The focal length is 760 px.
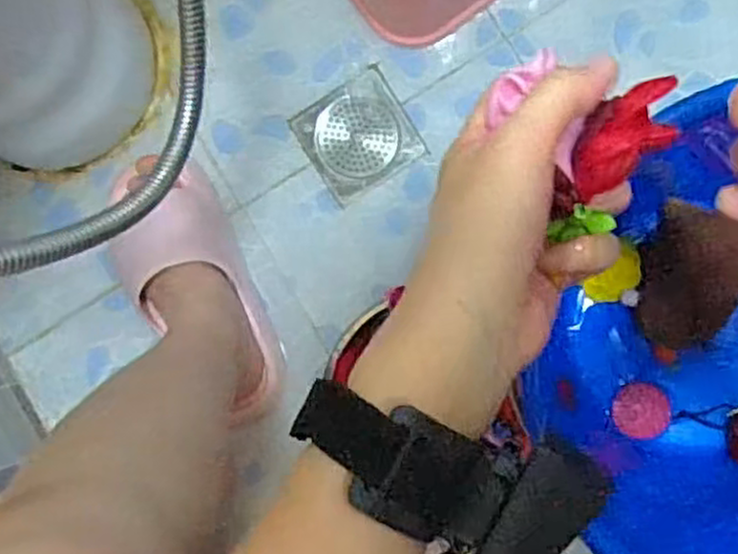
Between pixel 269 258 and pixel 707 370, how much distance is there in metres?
0.415

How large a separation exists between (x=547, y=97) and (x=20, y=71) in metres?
0.521

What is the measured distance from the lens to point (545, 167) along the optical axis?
0.852 ft

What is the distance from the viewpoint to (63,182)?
0.789 meters

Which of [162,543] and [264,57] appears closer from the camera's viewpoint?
[162,543]

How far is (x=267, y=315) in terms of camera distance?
731 millimetres

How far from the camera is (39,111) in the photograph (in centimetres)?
68.3

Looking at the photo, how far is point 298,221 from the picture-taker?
2.413 ft

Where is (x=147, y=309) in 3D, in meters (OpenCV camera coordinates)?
(-0.206, 0.030, 0.716)

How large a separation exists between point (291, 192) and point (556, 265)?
0.478 meters

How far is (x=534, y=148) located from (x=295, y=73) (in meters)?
0.517

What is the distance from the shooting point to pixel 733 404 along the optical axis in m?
0.651

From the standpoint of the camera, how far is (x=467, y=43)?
0.706 m

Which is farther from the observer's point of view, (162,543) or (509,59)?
(509,59)

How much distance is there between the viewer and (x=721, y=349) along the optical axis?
65.3 cm

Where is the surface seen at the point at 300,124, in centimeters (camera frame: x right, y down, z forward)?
(-6.6, -14.7, 73.2)

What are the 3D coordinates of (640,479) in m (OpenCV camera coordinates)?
(0.241, 0.179, 0.666)

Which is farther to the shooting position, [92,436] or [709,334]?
[709,334]

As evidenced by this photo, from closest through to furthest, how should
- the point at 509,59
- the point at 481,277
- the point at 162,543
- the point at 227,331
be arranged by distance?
the point at 481,277, the point at 162,543, the point at 227,331, the point at 509,59

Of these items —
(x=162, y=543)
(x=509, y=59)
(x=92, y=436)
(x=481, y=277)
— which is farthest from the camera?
(x=509, y=59)

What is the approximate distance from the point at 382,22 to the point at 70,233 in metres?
0.428

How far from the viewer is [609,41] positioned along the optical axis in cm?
68.7

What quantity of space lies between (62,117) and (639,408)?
23.14 inches
